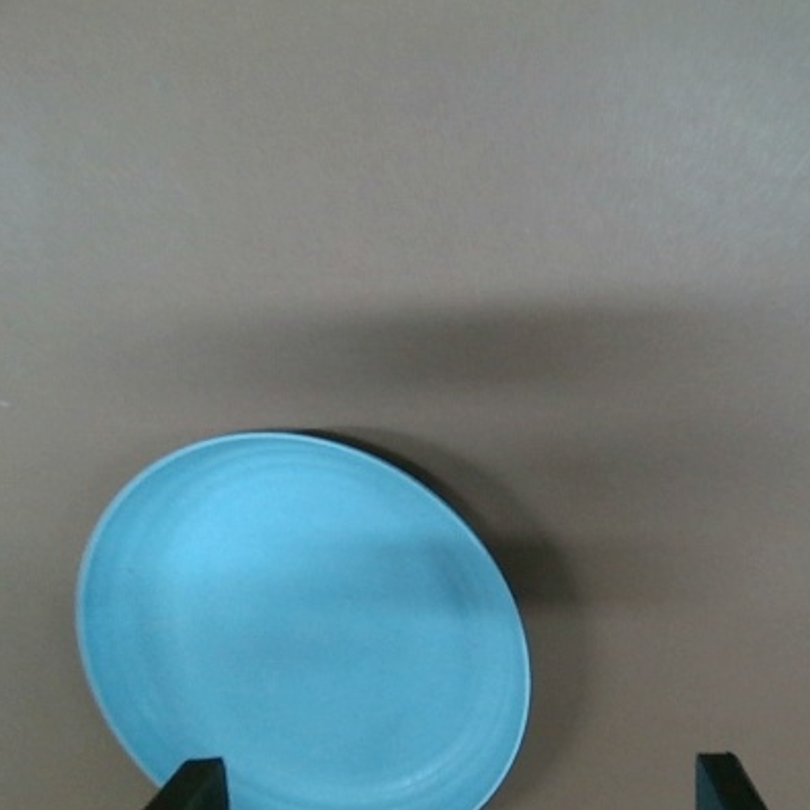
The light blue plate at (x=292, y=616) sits 21.1 cm from the gripper's fingertips.
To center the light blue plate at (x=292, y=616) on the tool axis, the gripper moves 8.8 cm left and 2.5 cm down.
